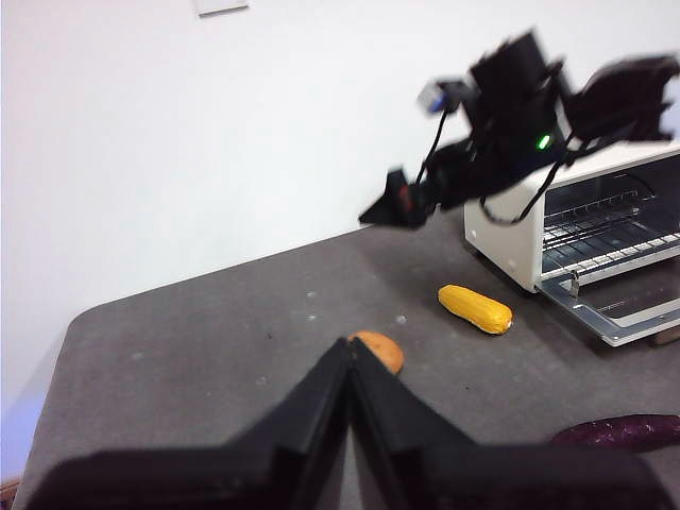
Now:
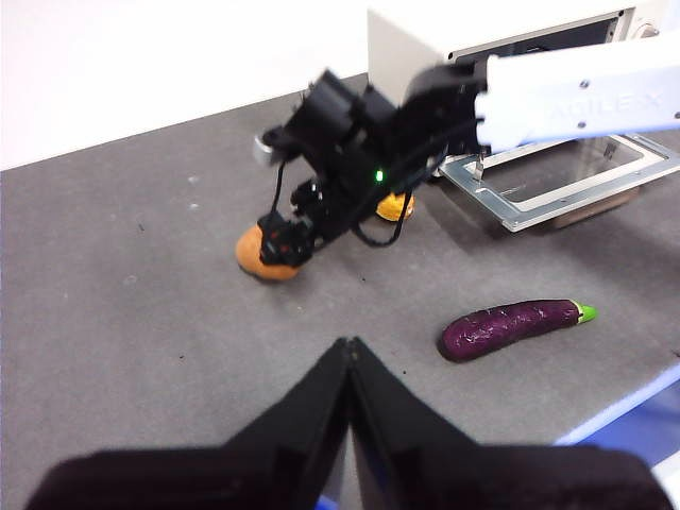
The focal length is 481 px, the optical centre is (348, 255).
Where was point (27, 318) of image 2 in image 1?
[178, 411]
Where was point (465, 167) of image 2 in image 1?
[561, 284]
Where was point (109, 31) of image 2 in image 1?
[253, 178]
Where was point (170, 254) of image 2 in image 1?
[293, 359]
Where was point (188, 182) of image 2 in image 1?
[307, 296]
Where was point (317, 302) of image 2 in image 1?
hidden
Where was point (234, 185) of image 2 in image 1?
[346, 299]
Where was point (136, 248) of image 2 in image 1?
[265, 353]
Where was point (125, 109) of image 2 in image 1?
[258, 237]
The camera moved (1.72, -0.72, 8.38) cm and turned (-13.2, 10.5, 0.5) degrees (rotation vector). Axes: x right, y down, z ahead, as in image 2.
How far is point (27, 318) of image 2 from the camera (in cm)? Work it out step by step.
In image 1: (178, 411)
Lens distortion: small
Corrected for the turn = (178, 411) rotated by (13.2, -10.5, -0.5) degrees = (83, 305)
Parallax in x = 83 - 27 = 56 px
Pixels from centre = 83 - 348 = -265 px
Depth = (focal length * move right - pixels from centre * move ahead) / parallax = (481 * 1.72 - (-265) * 8.38) / 56 = (827.32 - (-2220.7)) / 56 = 3048.02 / 56 = 54.4 cm
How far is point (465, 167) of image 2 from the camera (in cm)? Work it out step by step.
In image 1: (561, 284)
Lens distortion: small
Corrected for the turn = (561, 284) rotated by (13.2, -10.5, -0.5) degrees = (464, 172)
Parallax in y = 172 - 167 = 5 px, too small to triangulate
Estimated depth: about 65.0 cm
